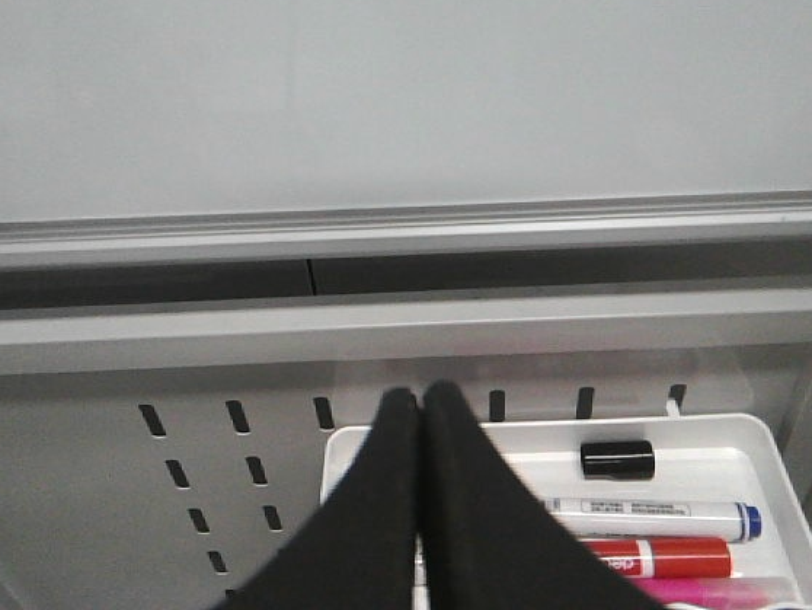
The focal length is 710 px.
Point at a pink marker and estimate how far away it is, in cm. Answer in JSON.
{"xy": [702, 590], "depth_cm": 27.6}
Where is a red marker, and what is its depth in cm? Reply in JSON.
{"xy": [667, 552], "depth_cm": 28.5}
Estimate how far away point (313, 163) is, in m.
0.242
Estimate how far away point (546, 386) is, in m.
0.324
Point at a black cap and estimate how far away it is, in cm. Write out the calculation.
Pixel: (620, 459)
Edges: (581, 460), (654, 460)
Apparent size = 654 - 581 = 73 px
Real size ≈ 3.1 cm
Distance = focal length * real size / apparent size = 710 * 3.1 / 73 = 30.2 cm
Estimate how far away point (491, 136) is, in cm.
23.6
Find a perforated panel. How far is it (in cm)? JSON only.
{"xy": [101, 479], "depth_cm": 35.9}
